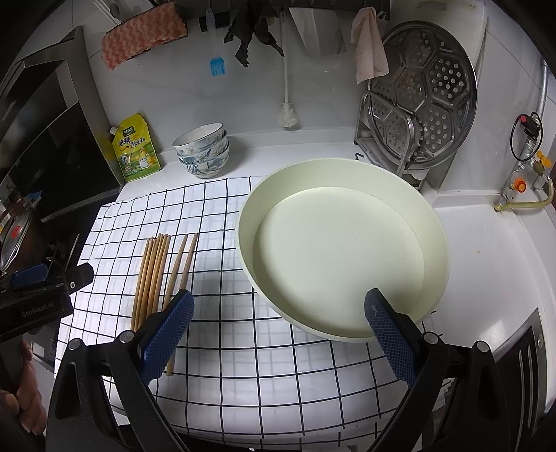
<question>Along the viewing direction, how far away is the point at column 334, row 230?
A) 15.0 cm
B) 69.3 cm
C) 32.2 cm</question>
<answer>C</answer>
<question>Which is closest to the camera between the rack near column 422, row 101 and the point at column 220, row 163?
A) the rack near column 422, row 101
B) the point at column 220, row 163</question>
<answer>A</answer>
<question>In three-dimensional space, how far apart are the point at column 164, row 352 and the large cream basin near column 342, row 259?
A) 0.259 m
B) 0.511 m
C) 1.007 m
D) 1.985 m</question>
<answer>A</answer>
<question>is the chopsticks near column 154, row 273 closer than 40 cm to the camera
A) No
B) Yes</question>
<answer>B</answer>
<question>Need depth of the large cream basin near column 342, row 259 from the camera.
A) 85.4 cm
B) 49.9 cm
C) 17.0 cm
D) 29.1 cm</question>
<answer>D</answer>
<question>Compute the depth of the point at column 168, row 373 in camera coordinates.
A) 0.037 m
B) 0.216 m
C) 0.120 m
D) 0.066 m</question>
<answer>B</answer>
